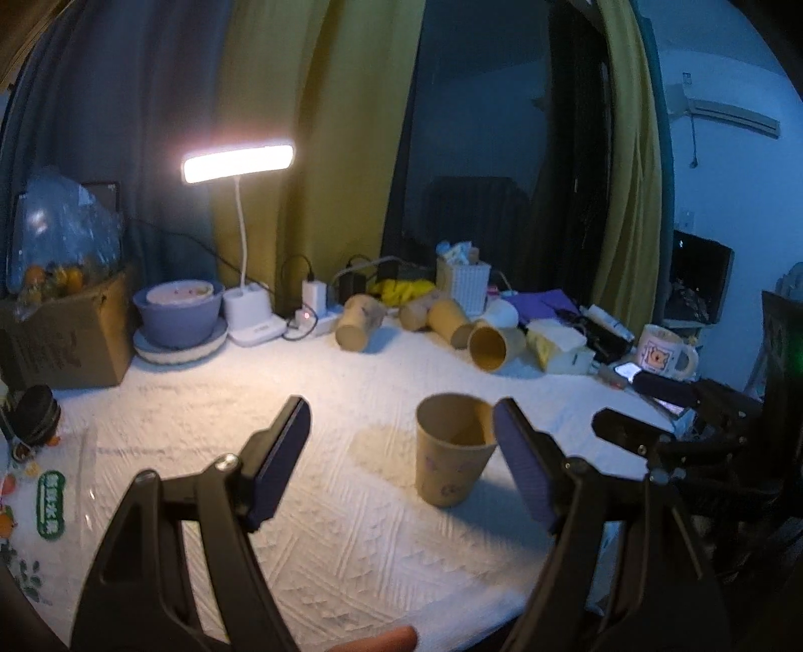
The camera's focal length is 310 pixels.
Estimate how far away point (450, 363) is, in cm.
48.2
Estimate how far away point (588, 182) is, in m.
1.011
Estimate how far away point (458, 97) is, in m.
0.688
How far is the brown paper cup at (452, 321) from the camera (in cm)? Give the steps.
Physical size ≈ 6.1 cm
Opposite edges: (440, 336), (463, 310)
Size in pixels = √((463 − 440)² + (336 − 310)²) = 35 px
Depth = focal length × physical size ÷ size in pixels = 310 × 6.1 ÷ 35 = 54.0 cm
